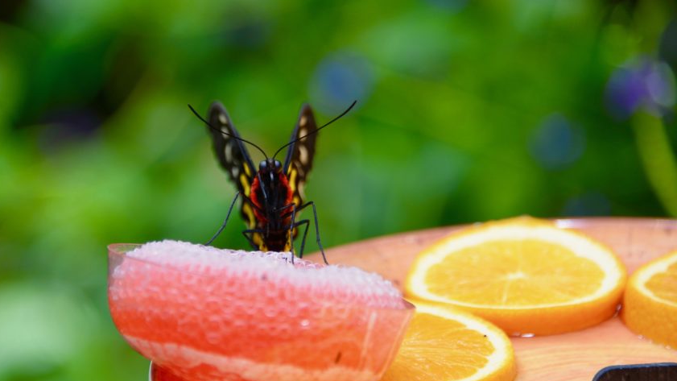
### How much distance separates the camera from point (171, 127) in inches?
about 25.9 inches

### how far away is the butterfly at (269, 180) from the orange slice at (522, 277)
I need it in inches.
about 3.5 inches

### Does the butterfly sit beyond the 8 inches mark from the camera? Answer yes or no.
yes

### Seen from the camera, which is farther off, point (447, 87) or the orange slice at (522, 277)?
point (447, 87)

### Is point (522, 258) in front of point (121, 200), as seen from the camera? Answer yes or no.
yes

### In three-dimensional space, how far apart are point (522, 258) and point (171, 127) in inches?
about 9.4 inches

